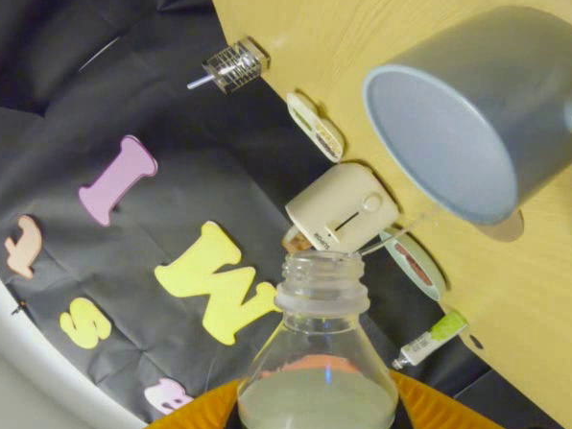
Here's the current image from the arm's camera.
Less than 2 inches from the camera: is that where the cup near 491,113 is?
no

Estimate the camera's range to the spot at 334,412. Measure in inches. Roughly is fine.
roughly 3 inches

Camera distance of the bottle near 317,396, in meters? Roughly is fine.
roughly 0.08 meters

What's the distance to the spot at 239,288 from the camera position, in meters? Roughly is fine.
roughly 0.84 meters

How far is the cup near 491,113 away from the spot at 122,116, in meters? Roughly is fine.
roughly 0.95 meters

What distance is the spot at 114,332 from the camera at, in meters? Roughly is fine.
roughly 0.86 meters

